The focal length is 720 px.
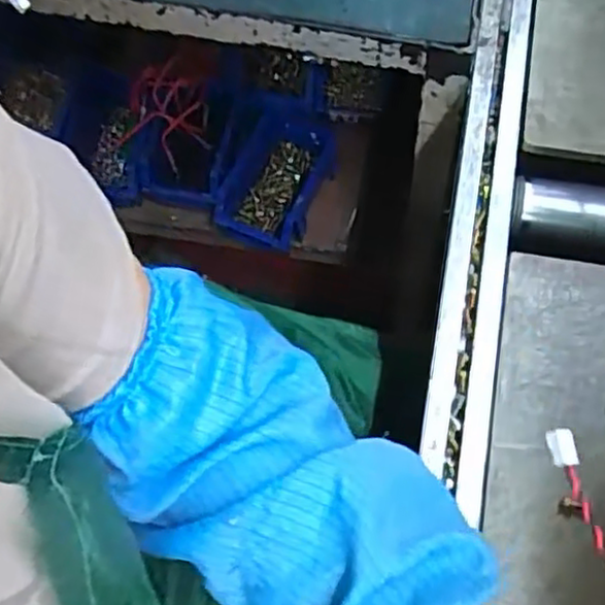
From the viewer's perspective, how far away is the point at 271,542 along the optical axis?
0.322m

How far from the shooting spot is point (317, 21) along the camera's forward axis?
1.751 ft

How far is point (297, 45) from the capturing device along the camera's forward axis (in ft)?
1.823

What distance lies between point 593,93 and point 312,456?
0.377 metres

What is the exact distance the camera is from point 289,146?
0.940 metres

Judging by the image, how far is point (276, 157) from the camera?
93.7 centimetres

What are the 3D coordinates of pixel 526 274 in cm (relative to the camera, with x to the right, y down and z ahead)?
(15.4, -2.0, 47.4)

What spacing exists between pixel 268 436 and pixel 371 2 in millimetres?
362

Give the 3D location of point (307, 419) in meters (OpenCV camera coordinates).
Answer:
(0.005, 0.053, 0.340)

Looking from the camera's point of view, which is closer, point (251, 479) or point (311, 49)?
point (251, 479)

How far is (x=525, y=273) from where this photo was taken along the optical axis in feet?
1.556

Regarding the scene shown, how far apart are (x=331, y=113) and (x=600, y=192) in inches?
19.82

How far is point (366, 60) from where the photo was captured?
0.551 metres

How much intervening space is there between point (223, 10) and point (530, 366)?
0.346 meters

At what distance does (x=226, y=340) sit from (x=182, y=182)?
63.9 centimetres

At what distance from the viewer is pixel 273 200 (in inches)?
36.50

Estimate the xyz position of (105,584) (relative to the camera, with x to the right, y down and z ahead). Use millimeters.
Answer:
(-66, 96, 272)

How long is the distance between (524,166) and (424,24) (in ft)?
0.439

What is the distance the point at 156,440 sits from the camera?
1.002 feet
